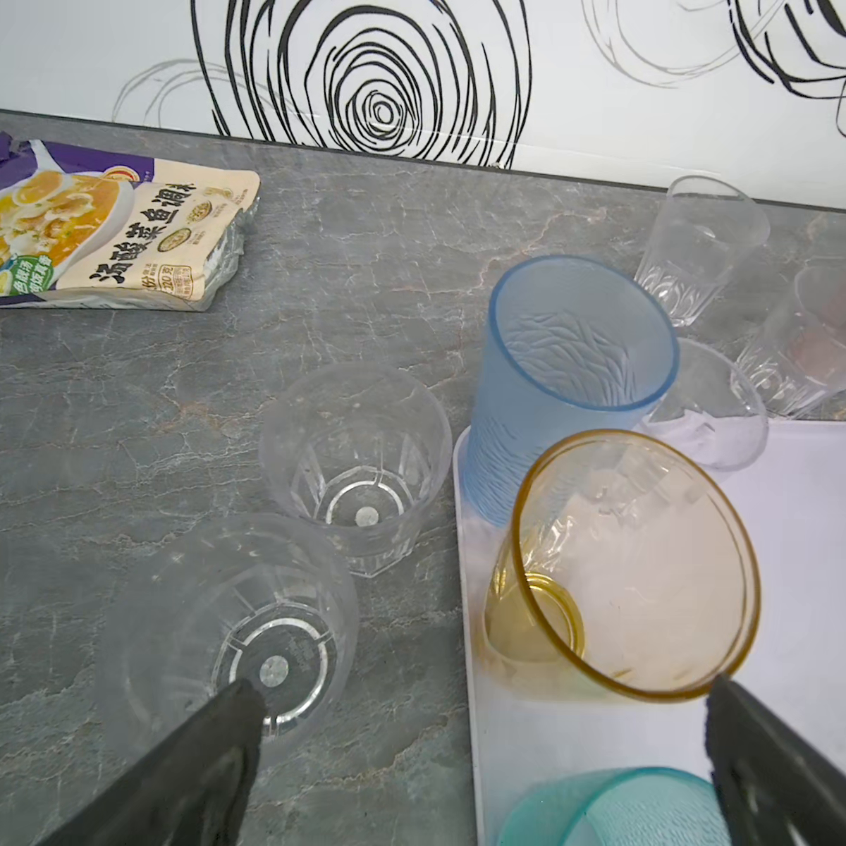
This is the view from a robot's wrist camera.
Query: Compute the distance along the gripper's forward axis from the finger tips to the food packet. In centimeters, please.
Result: Approximately 29.1cm
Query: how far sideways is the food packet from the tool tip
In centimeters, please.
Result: Left by 31.2cm
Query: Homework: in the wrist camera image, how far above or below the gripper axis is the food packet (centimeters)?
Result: Up by 5.7cm
